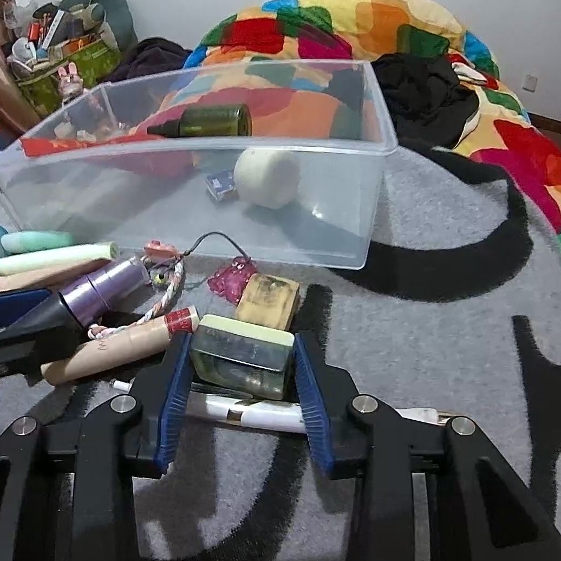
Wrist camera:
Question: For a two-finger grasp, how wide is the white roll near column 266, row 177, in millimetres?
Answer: about 29 mm

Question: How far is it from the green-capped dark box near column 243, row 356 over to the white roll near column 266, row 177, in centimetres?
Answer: about 7.5 cm

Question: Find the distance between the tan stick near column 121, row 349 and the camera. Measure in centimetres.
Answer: about 13.8 cm

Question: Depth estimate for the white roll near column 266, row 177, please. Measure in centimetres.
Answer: about 14.0 cm

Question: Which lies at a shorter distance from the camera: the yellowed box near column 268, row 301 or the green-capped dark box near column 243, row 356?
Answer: the green-capped dark box

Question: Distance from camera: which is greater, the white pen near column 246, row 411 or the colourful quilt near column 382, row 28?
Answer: the colourful quilt

